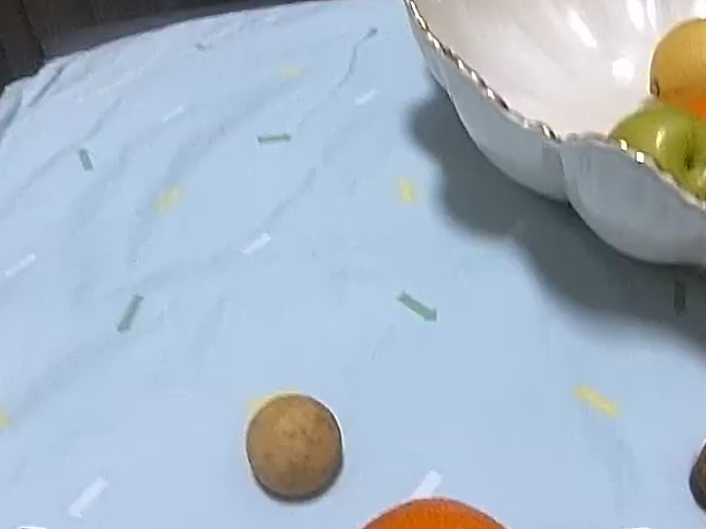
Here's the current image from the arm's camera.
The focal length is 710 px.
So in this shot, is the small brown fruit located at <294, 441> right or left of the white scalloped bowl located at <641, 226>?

left

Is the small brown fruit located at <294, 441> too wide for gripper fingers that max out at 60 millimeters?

nope

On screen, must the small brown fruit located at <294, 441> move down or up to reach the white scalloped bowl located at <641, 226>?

up

